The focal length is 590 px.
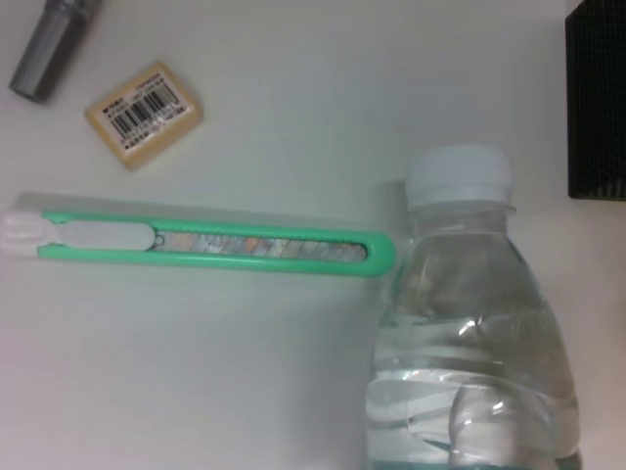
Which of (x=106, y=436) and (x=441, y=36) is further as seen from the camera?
(x=441, y=36)

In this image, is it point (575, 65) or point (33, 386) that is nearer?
point (33, 386)

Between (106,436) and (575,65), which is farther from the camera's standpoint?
(575,65)

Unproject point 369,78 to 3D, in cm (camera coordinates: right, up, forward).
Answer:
(1.8, 5.7, 21.5)

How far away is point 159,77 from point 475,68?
11.3 cm

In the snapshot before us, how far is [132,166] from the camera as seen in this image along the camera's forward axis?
198 millimetres

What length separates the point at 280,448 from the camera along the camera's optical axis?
7.64 inches

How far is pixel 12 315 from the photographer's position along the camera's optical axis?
192 mm

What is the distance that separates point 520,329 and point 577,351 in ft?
0.198

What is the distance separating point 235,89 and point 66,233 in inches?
2.93

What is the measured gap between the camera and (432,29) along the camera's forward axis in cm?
22.0

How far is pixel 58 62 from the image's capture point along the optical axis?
20.0cm

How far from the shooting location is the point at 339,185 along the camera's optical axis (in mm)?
208

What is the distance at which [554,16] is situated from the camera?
225mm

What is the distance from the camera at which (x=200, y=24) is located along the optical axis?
211 mm

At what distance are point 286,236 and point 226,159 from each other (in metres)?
0.035

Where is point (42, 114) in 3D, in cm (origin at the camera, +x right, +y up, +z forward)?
(-9.3, 4.1, 20.2)

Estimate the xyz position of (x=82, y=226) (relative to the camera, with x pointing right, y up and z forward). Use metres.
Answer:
(-0.074, 0.003, 0.187)

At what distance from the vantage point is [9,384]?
0.189m

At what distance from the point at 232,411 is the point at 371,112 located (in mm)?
114

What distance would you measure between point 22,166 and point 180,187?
0.170 feet
